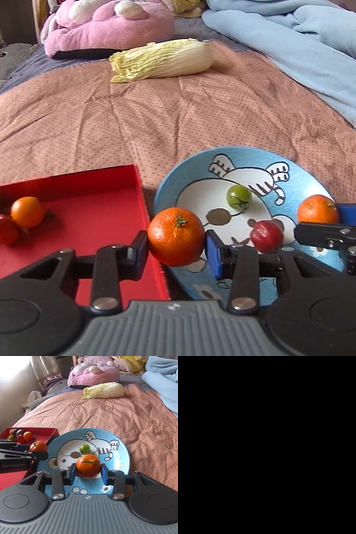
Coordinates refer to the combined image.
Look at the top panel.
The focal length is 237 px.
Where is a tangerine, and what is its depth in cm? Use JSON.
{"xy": [175, 236], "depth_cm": 13.5}
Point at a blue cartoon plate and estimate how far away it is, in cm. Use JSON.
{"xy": [292, 170], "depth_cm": 26.4}
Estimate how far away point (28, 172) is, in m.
0.268
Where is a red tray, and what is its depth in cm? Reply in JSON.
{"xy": [95, 211], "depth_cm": 23.3}
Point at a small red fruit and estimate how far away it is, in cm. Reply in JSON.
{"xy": [266, 236], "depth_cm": 19.7}
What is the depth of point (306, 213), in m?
0.166
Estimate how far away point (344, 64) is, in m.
0.356
